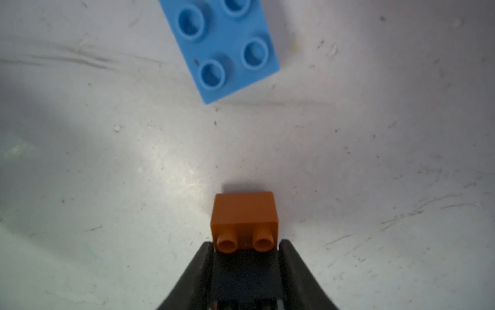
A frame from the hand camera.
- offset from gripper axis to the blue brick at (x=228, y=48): 0.6 cm left, 9.1 cm up
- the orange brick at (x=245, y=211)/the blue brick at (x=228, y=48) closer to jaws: orange brick
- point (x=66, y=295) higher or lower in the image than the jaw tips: lower
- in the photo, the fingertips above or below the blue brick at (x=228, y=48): below
